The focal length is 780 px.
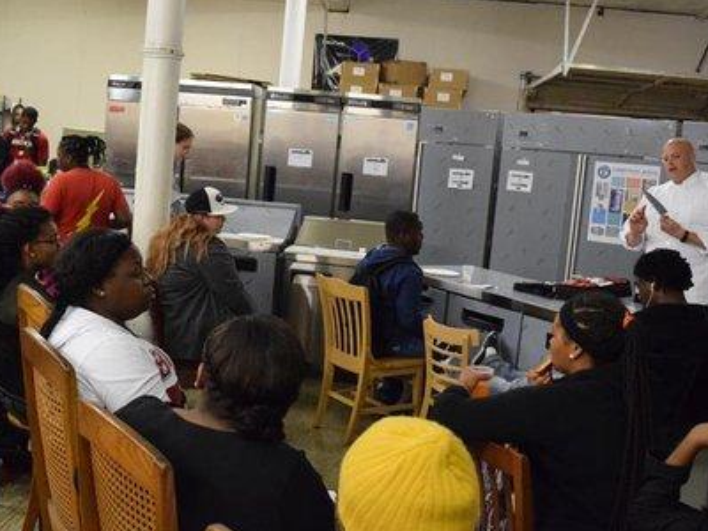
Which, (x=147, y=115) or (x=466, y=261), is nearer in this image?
(x=147, y=115)

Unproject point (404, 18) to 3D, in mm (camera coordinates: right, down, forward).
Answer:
(612, -3009, 9448)

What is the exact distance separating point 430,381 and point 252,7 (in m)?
7.14

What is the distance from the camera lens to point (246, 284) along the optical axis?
17.0ft

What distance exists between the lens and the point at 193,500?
140 centimetres

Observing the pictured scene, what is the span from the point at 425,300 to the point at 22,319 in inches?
103

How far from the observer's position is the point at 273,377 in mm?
1490

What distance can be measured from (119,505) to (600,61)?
9031 millimetres

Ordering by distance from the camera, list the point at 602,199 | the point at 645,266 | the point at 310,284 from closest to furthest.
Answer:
1. the point at 645,266
2. the point at 310,284
3. the point at 602,199

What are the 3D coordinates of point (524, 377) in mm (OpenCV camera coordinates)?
(577, 379, 2690)

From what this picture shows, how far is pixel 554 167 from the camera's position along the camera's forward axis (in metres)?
6.23

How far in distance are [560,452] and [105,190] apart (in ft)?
11.8

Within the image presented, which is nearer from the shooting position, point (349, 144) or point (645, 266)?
point (645, 266)

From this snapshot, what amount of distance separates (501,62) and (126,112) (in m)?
4.84

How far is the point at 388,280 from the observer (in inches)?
162

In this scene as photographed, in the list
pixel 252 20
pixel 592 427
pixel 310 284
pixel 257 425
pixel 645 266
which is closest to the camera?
pixel 257 425

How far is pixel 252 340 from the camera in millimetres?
1524

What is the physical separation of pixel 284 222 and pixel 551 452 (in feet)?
14.1

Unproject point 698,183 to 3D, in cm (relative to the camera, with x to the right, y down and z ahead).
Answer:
(190, -46, 439)

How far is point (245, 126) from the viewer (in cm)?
668

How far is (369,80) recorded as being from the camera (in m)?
8.68

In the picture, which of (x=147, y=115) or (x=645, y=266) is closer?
(x=645, y=266)

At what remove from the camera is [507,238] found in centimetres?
645
